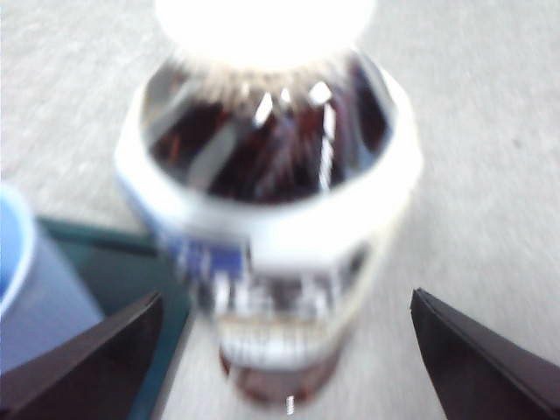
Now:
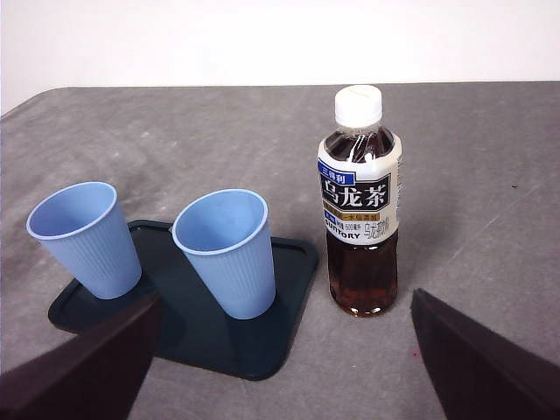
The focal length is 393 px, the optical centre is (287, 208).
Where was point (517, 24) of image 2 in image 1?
out of view
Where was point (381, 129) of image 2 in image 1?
[354, 65]
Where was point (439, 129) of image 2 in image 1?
[405, 35]
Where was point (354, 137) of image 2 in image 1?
[246, 102]
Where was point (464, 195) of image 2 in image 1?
[443, 156]
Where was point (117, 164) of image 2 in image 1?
out of view
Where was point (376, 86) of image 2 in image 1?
out of view
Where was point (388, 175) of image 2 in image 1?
[370, 241]
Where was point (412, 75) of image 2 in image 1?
out of view
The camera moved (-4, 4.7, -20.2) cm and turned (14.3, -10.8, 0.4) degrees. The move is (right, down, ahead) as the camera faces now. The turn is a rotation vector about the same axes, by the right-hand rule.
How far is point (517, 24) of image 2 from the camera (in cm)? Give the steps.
Same point in image 1: out of view, so can't triangulate
Estimated depth ~ 60.0 cm
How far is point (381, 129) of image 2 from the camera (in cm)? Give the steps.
Same point in image 1: (354, 65)
Lens distortion: small
Corrected for the turn = (354, 65) rotated by (-14.3, 10.8, -0.4) degrees = (427, 164)
Disparity in x = 427 - 381 = 46 px
Pixels from centre = 427 - 287 = 140 px
Depth = (focal length * move right - pixels from centre * move ahead) / disparity = (393 * (-4) - 140 * (-20.2)) / 46 = (-1572 - (-2828)) / 46 = 1256 / 46 = 27.3 cm
